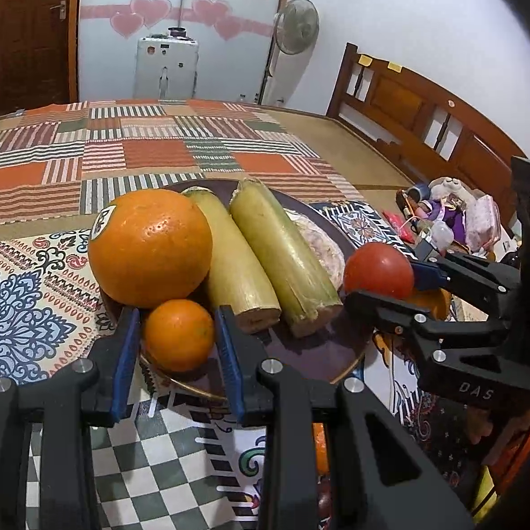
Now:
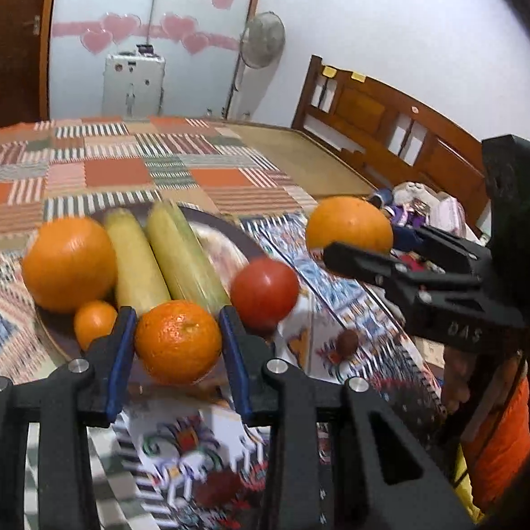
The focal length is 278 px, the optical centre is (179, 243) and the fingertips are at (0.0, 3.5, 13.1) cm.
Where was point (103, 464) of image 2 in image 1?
[195, 491]
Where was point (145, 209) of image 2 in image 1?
[224, 189]
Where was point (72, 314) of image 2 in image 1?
[150, 310]
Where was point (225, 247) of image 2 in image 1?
[316, 233]
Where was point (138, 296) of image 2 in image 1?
[235, 287]
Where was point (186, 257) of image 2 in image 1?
[286, 241]
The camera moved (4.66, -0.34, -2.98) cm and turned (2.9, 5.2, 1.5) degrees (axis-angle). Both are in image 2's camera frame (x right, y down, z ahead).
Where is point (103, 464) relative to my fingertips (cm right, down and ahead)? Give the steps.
In image 1: (195, 491)
Lens distortion: too large to triangulate
Depth by eye ≈ 11.9 cm
Right of the camera ≈ -4.5 cm
Down from the camera ≈ 12.9 cm
Offset = (right, down, depth) - fingertips = (-4.5, 12.9, 11.9) - (0.0, 3.5, 13.1) = (-4.5, 9.4, -1.2) cm
Between the fingers? no
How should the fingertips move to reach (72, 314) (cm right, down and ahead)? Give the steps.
In image 1: (150, 310)
Lens distortion: too large to triangulate
Depth by eye ≈ 17.9 cm
Right of the camera ≈ -7.5 cm
Down from the camera ≈ 5.0 cm
Offset = (right, down, depth) - fingertips = (-7.5, 5.0, 17.9) - (0.0, 3.5, 13.1) = (-7.5, 1.5, 4.8) cm
Between the fingers? no
